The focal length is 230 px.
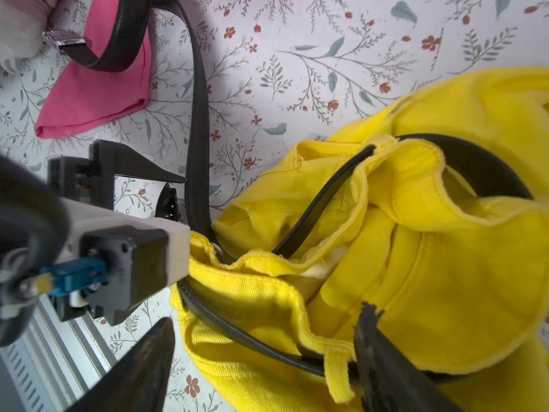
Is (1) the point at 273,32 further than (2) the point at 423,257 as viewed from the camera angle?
Yes

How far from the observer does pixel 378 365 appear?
8.0 centimetres

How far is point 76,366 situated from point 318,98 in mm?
420

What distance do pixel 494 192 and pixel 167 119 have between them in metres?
0.344

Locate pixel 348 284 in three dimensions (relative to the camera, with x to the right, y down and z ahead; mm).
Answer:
(54, 54, 173)

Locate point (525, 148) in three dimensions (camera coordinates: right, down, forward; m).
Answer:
(0.180, -0.039, 0.173)

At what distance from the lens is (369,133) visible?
207 mm

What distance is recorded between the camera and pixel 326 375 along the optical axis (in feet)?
0.397

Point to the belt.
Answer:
(198, 143)

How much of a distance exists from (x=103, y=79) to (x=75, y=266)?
363 mm

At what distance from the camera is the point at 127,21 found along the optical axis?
26.8 cm

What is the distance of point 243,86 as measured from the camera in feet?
0.933

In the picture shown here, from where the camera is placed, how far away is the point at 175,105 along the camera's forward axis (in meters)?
0.304

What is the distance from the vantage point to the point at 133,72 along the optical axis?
32.1 centimetres

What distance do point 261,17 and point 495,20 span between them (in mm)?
249

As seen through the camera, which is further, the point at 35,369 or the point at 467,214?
the point at 35,369

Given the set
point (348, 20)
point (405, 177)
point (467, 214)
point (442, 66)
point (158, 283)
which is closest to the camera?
point (158, 283)

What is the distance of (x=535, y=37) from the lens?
22.0 cm
